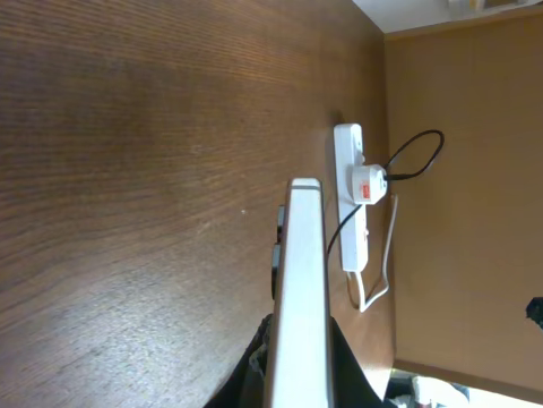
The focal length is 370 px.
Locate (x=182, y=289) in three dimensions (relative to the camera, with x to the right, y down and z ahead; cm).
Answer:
(-5.4, 5.3, 23.4)

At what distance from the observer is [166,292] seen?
223 mm

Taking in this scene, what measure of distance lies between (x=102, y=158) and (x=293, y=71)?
0.25 meters

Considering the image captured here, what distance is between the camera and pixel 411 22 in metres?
0.72

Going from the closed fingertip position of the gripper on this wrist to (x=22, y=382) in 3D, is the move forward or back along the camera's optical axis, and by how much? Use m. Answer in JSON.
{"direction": "forward", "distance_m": 0.060}

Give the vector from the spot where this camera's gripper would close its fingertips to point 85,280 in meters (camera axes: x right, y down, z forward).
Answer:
(-0.094, 0.002, 0.084)

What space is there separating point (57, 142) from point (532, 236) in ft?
2.82

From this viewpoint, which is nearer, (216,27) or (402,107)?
(216,27)

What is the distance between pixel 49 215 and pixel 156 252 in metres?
0.06

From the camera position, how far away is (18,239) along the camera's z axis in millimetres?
154

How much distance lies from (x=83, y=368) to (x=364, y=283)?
1.721 ft

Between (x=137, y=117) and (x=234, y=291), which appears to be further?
(x=234, y=291)

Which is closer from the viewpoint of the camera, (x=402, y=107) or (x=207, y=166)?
(x=207, y=166)

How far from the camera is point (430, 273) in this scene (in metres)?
0.86

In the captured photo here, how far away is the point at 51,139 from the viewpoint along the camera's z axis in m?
0.17

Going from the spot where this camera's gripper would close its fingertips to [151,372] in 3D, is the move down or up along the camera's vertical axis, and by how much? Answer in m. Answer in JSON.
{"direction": "down", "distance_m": 0.060}

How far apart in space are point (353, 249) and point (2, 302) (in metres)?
0.42

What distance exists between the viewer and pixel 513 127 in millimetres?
709

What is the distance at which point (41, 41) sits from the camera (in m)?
0.16

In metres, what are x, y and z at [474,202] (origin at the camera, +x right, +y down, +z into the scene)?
(0.452, -0.004, 0.775)

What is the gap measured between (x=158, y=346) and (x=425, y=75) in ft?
2.58

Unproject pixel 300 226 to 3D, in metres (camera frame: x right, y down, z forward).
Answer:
(0.007, 0.005, 0.086)

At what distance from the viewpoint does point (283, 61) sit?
358mm

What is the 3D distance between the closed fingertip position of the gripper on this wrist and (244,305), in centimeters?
20.8

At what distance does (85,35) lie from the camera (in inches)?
7.06

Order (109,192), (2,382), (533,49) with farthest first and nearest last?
(533,49) > (109,192) > (2,382)

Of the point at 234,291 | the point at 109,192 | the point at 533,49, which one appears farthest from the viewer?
the point at 533,49
